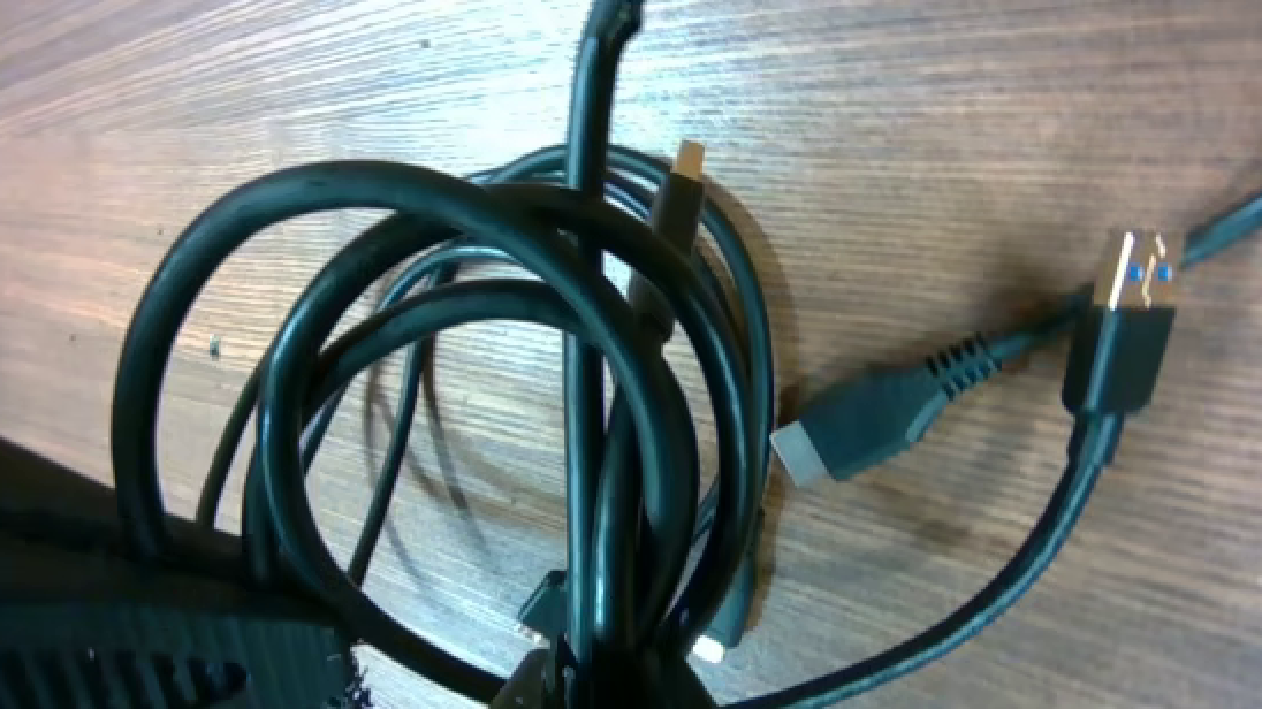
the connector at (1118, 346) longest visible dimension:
31 mm.
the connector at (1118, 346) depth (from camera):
121 mm.
